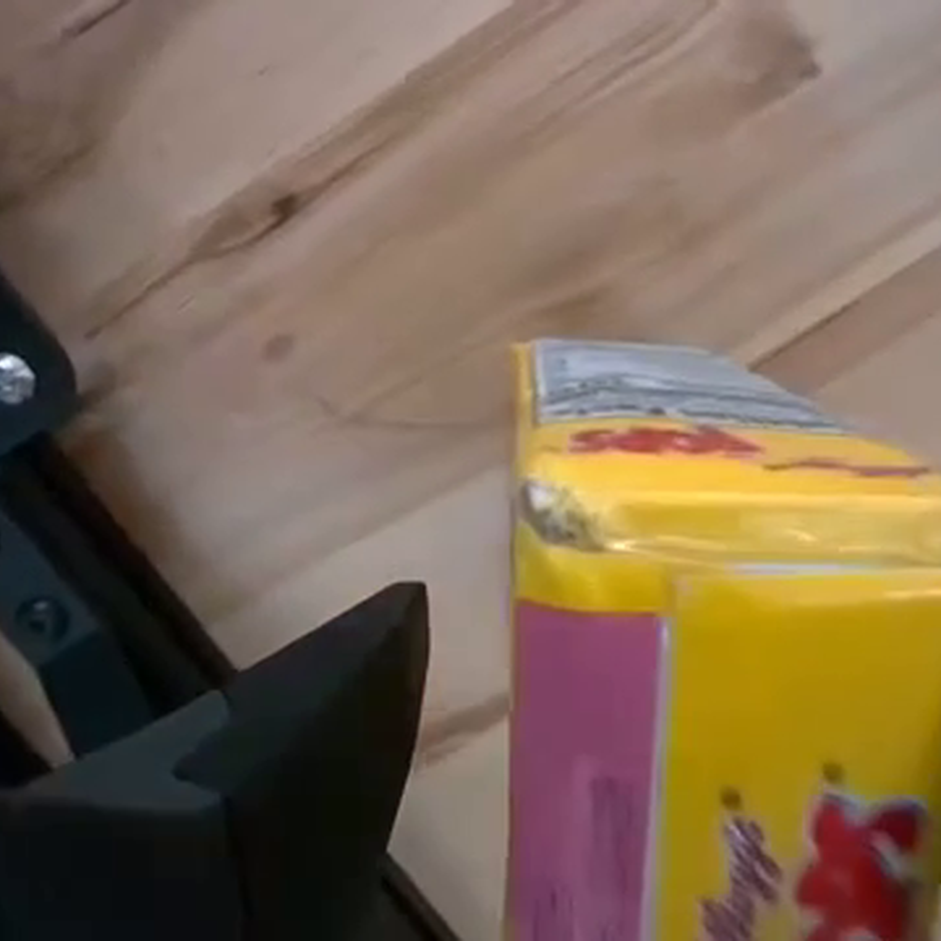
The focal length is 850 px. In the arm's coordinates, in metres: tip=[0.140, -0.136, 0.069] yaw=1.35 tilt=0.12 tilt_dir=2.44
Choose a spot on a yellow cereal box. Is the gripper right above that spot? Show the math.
Yellow cereal box: pixel (743, 665)
Where the gripper would land: (656, 625)
Offset right in the image ≈ 0.001 m
Offset up in the image ≈ 0.015 m, ignoring height (the point only appears below the landing spot because of the viewpoint)
Image right, in the arm's axes = (cos(yaw), sin(yaw)) = (cos(1.35), sin(1.35)) = (0.219, 0.976)
Image up, in the arm's axes = (-sin(yaw), cos(yaw)) = (-0.976, 0.219)
Move = offset right × image right + offset up × image up = 0.001 × (0.219, 0.976) + 0.015 × (-0.976, 0.219) = (-0.014, 0.004) m
Target = tip + move = (0.140, -0.136) + (-0.014, 0.004) = (0.126, -0.132) m
Distance to move = √((-0.014)² + 0.004²) = 0.015 m
Lined up (within 0.02 m)? 0.015 < 0.02, so yes
